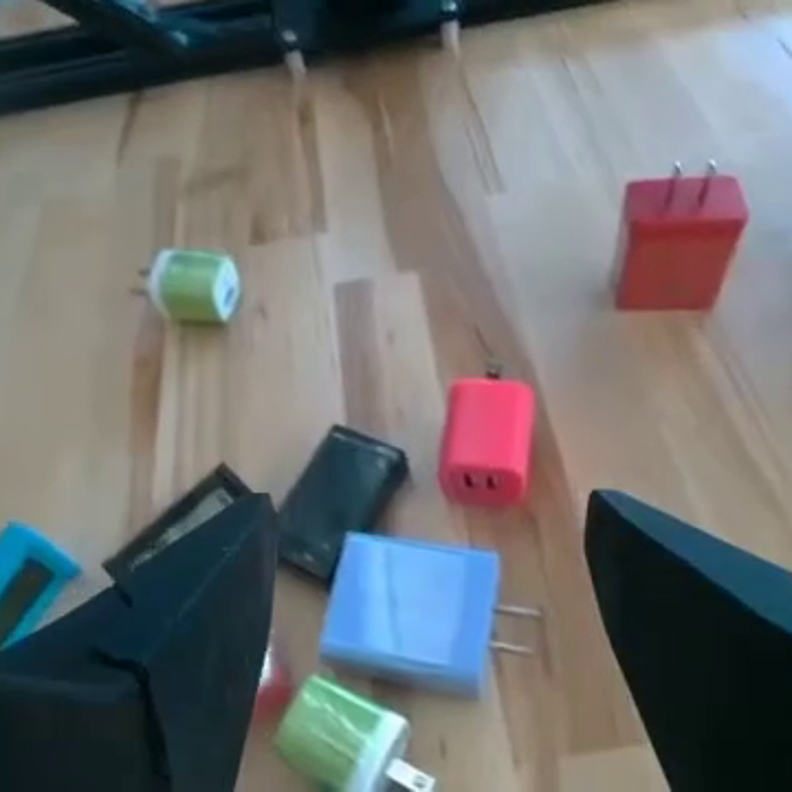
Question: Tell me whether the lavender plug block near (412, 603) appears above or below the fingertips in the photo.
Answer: Below.

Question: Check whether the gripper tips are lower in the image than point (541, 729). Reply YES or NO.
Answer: NO.

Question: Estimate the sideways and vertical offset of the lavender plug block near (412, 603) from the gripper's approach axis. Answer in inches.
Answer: Right by 0.1 inches and down by 3.8 inches.

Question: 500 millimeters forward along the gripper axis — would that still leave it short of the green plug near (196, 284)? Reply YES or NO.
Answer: NO.

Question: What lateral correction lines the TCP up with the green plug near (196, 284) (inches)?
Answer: Left by 3.9 inches.

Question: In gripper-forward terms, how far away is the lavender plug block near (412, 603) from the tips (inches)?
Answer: Around 4.3 inches.

